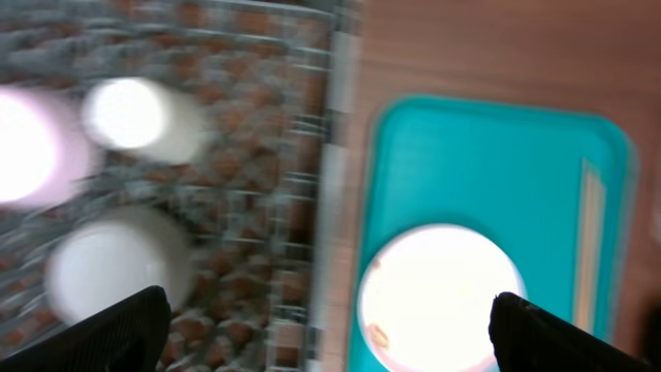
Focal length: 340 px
### the white cup at pixel (x=135, y=115), width
It's about 61 mm across.

### What distance separates the pink bowl at pixel (x=26, y=146) from the white cup at pixel (x=135, y=115)?
It's about 105 mm.

### Work out how far the pink bowl at pixel (x=26, y=146) is from the camera's viewpoint.
Looks like 276 mm.

### If I'm looking through this camera, how far away is the grey-white bowl at pixel (x=119, y=270)?
Approximately 285 mm.

### The white cup at pixel (x=135, y=115), length end to end?
It's about 139 mm long.

